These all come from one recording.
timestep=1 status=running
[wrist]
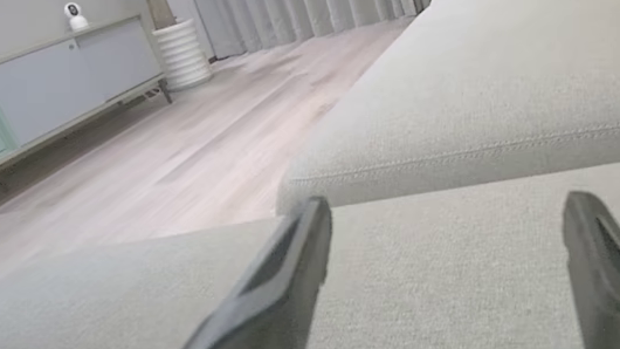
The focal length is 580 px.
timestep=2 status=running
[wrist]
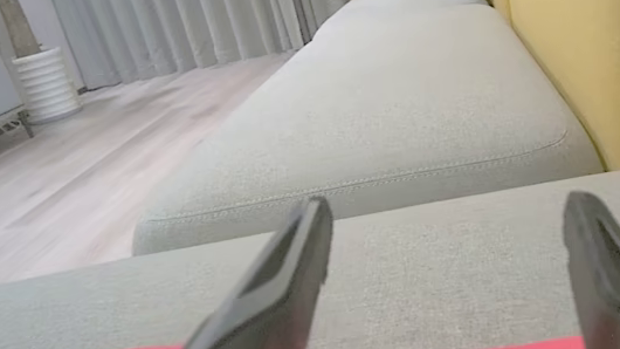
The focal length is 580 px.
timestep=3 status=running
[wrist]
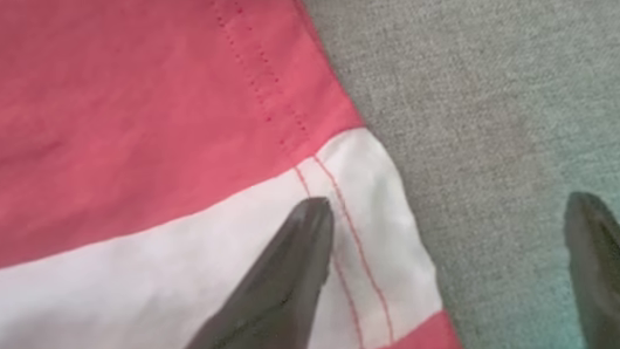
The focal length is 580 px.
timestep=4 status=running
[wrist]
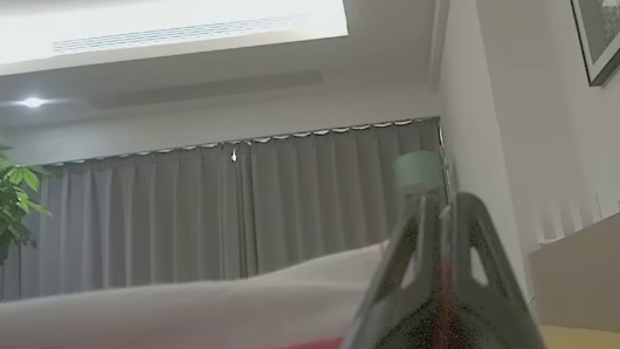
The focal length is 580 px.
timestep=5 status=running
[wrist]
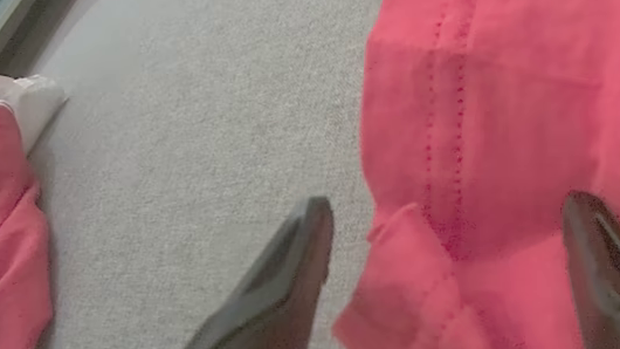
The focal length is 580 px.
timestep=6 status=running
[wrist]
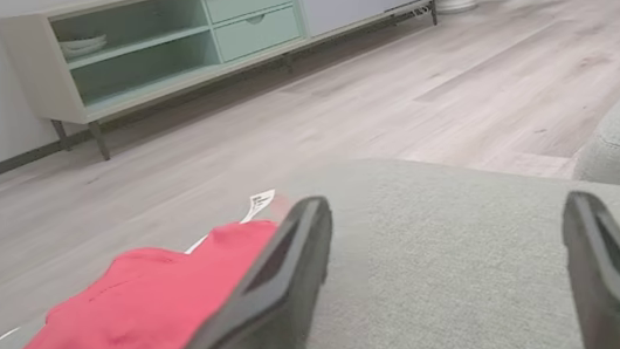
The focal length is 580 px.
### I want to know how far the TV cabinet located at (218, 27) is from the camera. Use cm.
I'd say 234 centimetres.

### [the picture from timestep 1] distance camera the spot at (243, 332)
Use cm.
It's roughly 8 centimetres from the lens.

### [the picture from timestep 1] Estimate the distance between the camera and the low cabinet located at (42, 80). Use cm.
The depth is 269 centimetres.

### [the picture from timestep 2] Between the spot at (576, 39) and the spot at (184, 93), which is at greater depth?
That's the spot at (184, 93).

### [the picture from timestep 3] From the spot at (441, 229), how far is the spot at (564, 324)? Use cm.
They're about 3 centimetres apart.

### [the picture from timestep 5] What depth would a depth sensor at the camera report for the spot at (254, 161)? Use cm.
Approximately 20 centimetres.

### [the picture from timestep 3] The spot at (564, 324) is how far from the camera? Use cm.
It's about 10 centimetres away.

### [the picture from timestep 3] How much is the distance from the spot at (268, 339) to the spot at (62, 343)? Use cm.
5 centimetres

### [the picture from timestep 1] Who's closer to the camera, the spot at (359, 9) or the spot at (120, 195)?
The spot at (120, 195).

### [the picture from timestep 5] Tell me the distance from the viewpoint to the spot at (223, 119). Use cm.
Maybe 22 centimetres.

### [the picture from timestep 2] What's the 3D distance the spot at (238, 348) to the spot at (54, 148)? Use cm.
My estimate is 303 centimetres.

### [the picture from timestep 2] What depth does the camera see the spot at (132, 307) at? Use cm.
About 42 centimetres.

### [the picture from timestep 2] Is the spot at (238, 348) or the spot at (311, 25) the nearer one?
The spot at (238, 348), it seems.

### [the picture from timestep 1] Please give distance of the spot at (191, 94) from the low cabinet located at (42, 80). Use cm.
That's roughly 92 centimetres.

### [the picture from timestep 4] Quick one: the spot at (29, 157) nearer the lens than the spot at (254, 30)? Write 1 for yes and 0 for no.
0

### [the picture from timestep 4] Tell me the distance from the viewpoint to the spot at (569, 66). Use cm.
The spot at (569, 66) sits about 191 centimetres away.

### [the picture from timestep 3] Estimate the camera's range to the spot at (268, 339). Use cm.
Around 8 centimetres.

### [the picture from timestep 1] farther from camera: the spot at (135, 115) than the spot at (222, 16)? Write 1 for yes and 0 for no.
0

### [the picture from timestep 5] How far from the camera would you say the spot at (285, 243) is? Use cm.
Its depth is about 10 centimetres.

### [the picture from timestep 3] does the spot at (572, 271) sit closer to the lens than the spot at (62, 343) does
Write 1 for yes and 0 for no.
1

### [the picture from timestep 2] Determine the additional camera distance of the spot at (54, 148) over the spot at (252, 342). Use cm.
That's about 281 centimetres.

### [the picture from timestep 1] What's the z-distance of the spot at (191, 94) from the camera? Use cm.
Around 350 centimetres.

